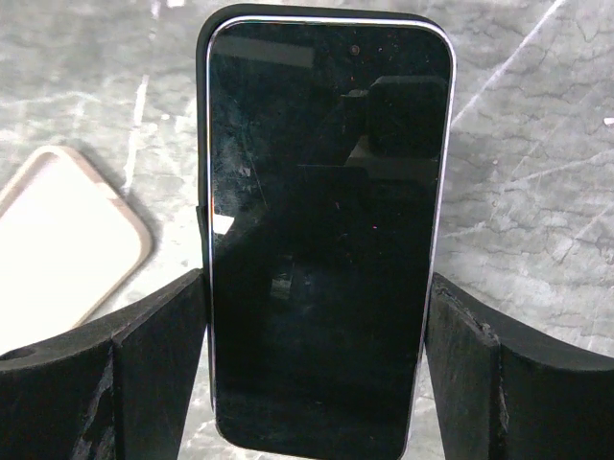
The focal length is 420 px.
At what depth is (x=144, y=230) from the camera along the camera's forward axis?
0.224 m

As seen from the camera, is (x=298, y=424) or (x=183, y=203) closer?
(x=298, y=424)

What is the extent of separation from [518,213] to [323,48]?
120 millimetres

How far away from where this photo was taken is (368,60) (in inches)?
4.41

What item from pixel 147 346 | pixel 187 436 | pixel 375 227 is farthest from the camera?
pixel 187 436

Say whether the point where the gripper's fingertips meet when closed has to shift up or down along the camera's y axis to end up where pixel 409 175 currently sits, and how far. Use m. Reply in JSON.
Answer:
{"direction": "up", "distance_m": 0.034}

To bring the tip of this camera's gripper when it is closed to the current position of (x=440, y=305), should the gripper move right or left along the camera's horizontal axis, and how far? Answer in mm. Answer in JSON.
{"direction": "right", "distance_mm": 34}

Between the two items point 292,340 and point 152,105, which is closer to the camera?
point 292,340

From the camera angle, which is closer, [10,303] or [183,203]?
[183,203]

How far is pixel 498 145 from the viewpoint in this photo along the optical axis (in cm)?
17.8

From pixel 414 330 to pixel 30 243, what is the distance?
22.2cm

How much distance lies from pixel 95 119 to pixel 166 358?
0.525ft

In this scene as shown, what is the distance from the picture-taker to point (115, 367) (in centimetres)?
8.4

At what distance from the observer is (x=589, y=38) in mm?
162

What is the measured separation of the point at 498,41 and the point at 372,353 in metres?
0.139

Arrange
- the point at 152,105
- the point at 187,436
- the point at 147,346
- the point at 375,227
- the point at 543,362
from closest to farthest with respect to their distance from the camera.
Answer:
the point at 543,362, the point at 147,346, the point at 375,227, the point at 152,105, the point at 187,436

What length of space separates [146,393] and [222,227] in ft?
0.171

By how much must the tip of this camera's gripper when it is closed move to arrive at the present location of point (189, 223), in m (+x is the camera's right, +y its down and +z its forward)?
(-0.064, -0.021, 0.069)

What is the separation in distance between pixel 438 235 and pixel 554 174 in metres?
0.056

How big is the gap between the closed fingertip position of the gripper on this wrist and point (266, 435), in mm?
58

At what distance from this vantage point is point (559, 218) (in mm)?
177

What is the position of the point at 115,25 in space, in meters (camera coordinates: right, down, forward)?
(-0.093, -0.100, 0.208)

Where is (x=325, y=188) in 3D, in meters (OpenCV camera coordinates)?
(0.006, -0.012, 0.123)

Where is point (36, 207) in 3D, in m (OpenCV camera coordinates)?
(-0.148, -0.012, 0.237)

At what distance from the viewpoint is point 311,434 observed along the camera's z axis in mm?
146

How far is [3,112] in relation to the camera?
0.760 ft

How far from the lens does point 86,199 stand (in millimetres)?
229
